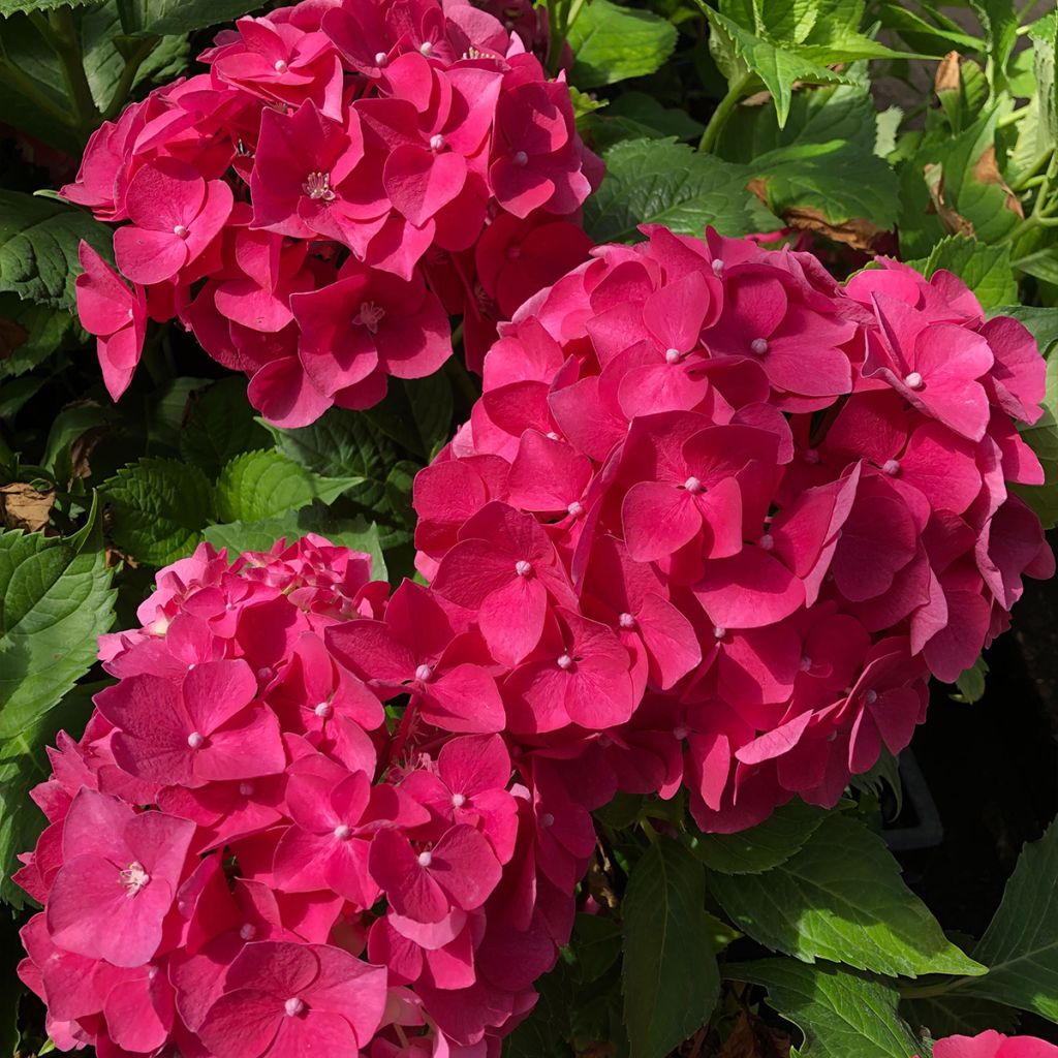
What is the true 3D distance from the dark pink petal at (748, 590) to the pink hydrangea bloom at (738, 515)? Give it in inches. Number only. 0.8
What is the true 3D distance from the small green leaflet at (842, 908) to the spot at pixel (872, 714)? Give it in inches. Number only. 4.0
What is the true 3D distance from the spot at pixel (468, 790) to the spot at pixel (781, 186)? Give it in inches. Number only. 12.5
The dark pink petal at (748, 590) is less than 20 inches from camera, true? yes
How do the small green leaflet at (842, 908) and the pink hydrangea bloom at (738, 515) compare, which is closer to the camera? pink hydrangea bloom
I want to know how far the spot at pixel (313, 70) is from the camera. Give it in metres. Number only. 0.492
